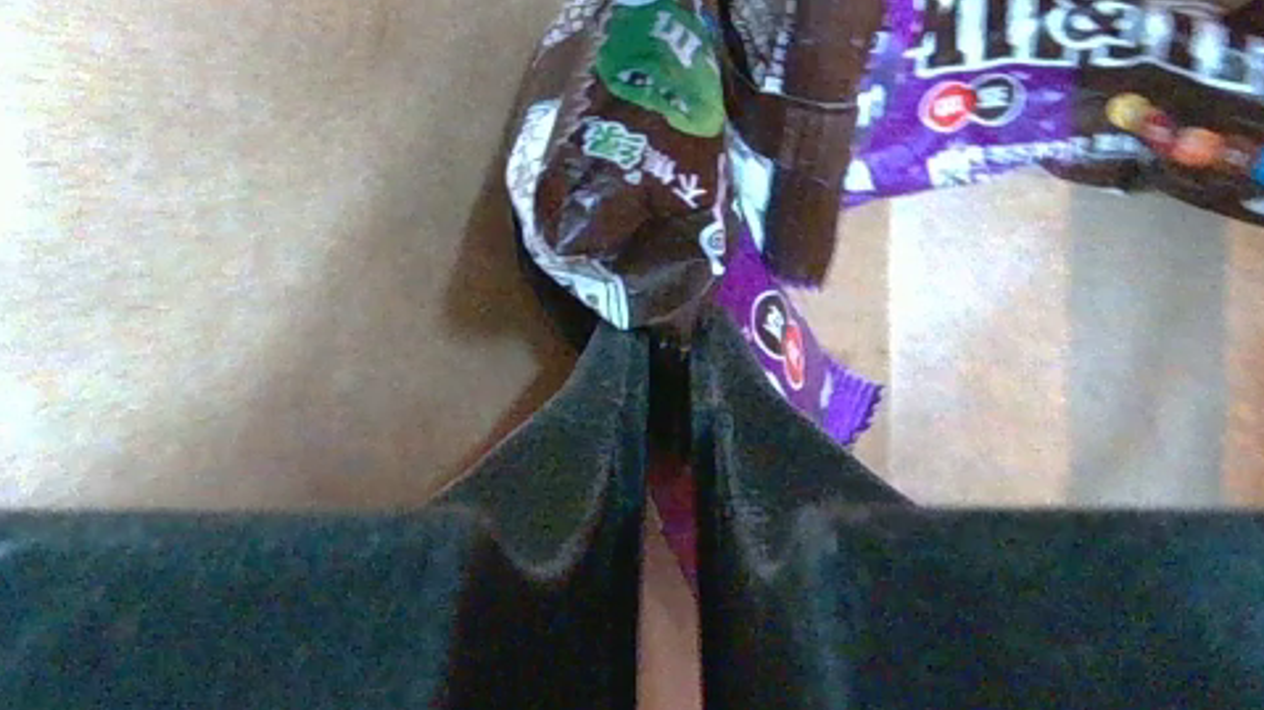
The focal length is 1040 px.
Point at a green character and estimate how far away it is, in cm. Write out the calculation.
Position in the image: (655, 62)
Edges: (607, 27), (720, 90)
Size in pixels = sqrt((720 - 607)^2 + (90 - 27)^2) = 129 px
Real size: about 1.7 cm
Depth = focal length * real size / size in pixels = 1040 * 1.7 / 129 = 13.7 cm
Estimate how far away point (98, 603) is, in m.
0.03
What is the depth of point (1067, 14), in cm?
19.7
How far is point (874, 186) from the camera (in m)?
0.21
